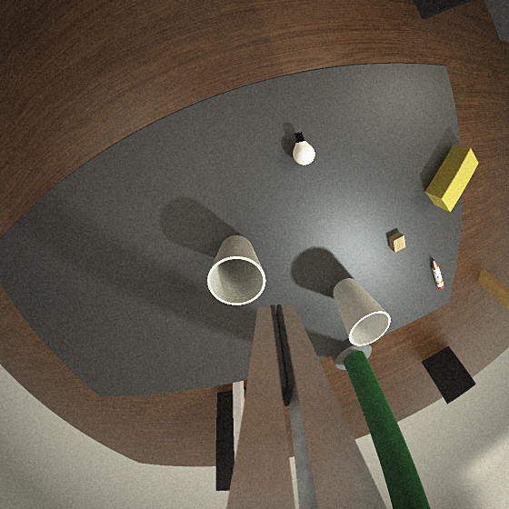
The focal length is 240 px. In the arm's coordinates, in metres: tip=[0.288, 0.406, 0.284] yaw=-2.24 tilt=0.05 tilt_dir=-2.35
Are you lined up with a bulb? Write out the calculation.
Bulb: at (303, 150)
Spot straight below the gripper: (248, 195)
Gap right in the image: about 0.063 m
Gap up in the image: about 0.060 m
Image right, in the arm's axes = (cos(yaw), sin(yaw)) = (cos(-2.24), sin(-2.24)) = (-0.620, -0.784)
Image up, in the arm's axes = (-sin(yaw), cos(yaw)) = (0.784, -0.620)
Move = gap right * image right + gap up * image up = 0.063 * (-0.620, -0.784) + 0.060 * (0.784, -0.620) = (0.008, -0.087) m
Goal = tip + move = (0.288, 0.406) + (0.008, -0.087) = (0.296, 0.319) m
Length of the move = sqrt(0.008^2 + (-0.087)^2) = 0.087 m
Lined up (within 0.02 m)? 0.087 >= 0.02, so no
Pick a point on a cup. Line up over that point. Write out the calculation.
Cup: at (236, 274)
Spot straight below the gripper: (248, 195)
Gap right in the image: about -0.019 m
Gap up in the image: about -0.102 m
Image right, in the arm's axes = (cos(yaw), sin(yaw)) = (cos(-2.24), sin(-2.24)) = (-0.620, -0.784)
Image up, in the arm's axes = (-sin(yaw), cos(yaw)) = (0.784, -0.620)
Move = gap right * image right + gap up * image up = -0.019 * (-0.620, -0.784) + (-0.102) * (0.784, -0.620) = (-0.068, 0.078) m
Goal = tip + move = (0.288, 0.406) + (-0.068, 0.078) = (0.220, 0.484) m
Length of the move = sqrt((-0.068)^2 + 0.078^2) = 0.103 m
Lined up before moving (within 0.02 m)? 0.103 >= 0.02, so no
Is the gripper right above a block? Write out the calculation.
Block: at (396, 242)
Spot straight below the gripper: (248, 195)
Gap right in the image: about 0.235 m
Gap up in the image: about -0.067 m
Image right, in the arm's axes = (cos(yaw), sin(yaw)) = (cos(-2.24), sin(-2.24)) = (-0.620, -0.784)
Image up, in the arm's axes = (-sin(yaw), cos(yaw)) = (0.784, -0.620)
Move = gap right * image right + gap up * image up = 0.235 * (-0.620, -0.784) + (-0.067) * (0.784, -0.620) = (-0.198, -0.143) m
Goal = tip + move = (0.288, 0.406) + (-0.198, -0.143) = (0.090, 0.263) m
Length of the move = sqrt((-0.198)^2 + (-0.143)^2) = 0.244 m
Lined up (within 0.02 m)? 0.244 >= 0.02, so no
